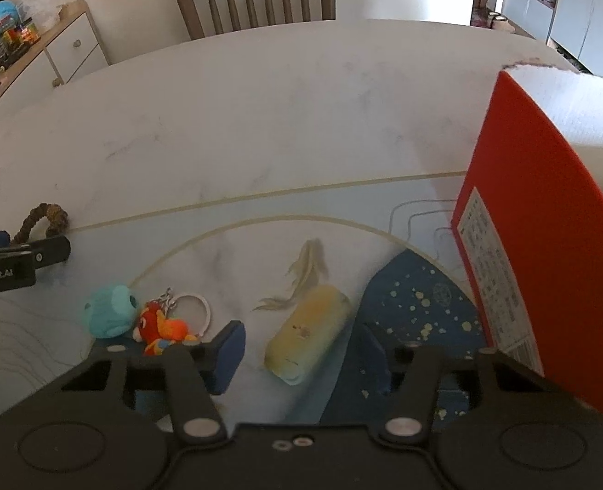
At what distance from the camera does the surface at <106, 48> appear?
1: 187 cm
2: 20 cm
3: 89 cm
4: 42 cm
3: 89 cm

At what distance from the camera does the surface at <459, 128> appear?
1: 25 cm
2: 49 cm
1: 25 cm

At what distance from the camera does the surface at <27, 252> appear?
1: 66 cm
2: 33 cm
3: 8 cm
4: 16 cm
4: 16 cm

